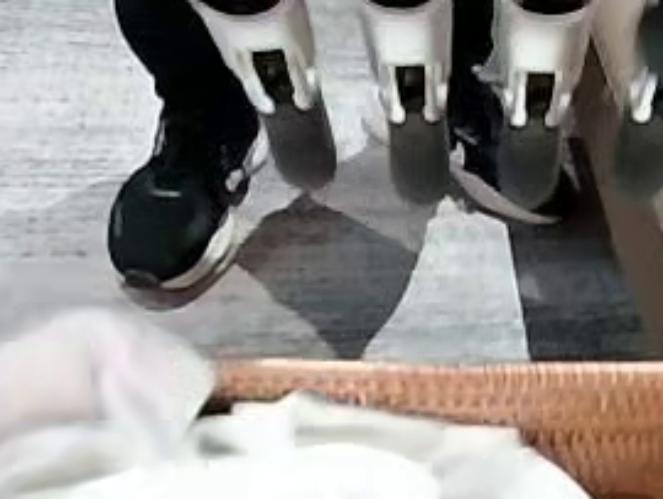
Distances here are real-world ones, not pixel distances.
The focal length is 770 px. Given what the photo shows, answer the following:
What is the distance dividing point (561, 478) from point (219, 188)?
492mm

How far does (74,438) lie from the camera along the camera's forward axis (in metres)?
0.316

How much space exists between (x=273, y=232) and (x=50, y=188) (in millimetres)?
209

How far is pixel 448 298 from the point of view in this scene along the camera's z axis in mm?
738

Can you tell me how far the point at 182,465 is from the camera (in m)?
0.310

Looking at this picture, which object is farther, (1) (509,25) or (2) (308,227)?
(2) (308,227)

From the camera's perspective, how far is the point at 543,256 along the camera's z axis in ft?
2.495

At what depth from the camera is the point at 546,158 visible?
20.1cm

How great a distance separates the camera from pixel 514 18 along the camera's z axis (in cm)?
15.9

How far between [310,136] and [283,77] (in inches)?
0.97

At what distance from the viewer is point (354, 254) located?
0.779 m

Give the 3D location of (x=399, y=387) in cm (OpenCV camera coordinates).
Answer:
(3.0, 6.2, 35.4)

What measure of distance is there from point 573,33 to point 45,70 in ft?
2.785

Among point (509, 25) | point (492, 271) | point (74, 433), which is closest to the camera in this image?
point (509, 25)

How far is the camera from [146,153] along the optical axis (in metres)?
0.848

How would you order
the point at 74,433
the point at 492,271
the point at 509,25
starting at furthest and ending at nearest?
the point at 492,271
the point at 74,433
the point at 509,25

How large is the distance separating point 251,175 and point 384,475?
540mm

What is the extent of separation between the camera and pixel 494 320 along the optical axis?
28.18 inches

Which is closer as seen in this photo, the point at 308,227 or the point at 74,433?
the point at 74,433

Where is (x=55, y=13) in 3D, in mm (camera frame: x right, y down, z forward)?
(-282, -239, 991)

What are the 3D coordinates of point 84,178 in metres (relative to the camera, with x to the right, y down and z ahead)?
(-0.227, -0.059, 0.842)

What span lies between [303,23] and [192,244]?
1.927 ft
